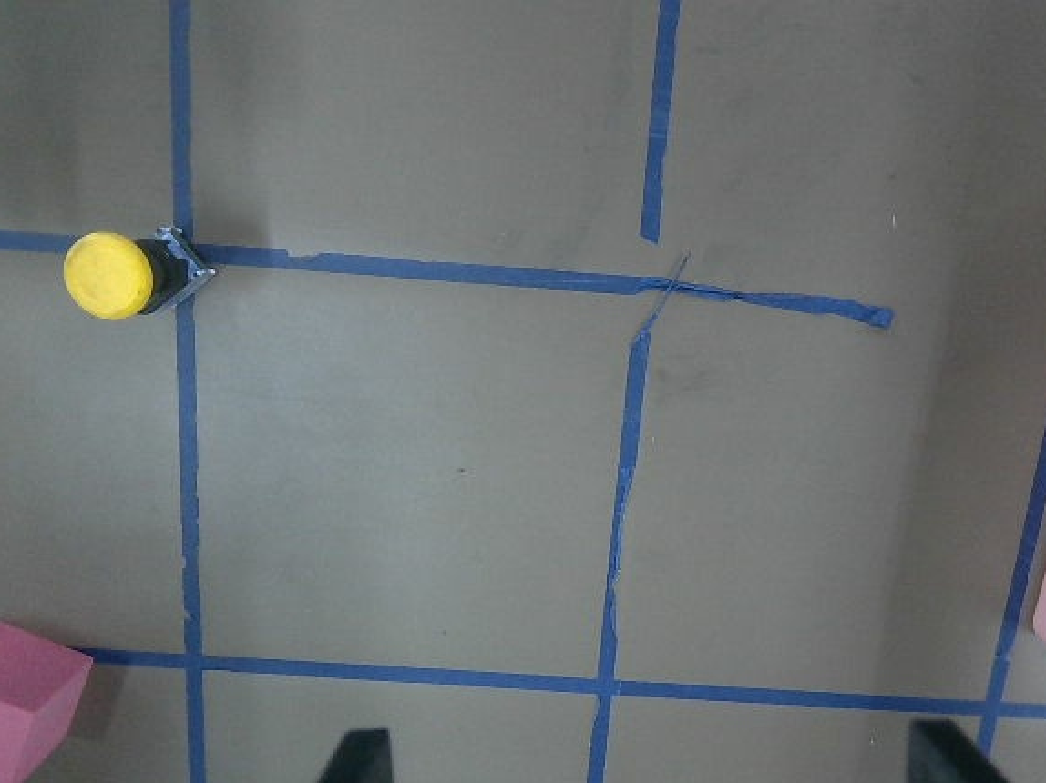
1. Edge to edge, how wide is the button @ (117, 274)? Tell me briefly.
The button @ (117, 274) is approximately 1.3 inches in width.
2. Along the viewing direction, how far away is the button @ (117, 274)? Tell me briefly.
From where the picture was taken, the button @ (117, 274) is about 14.6 inches away.
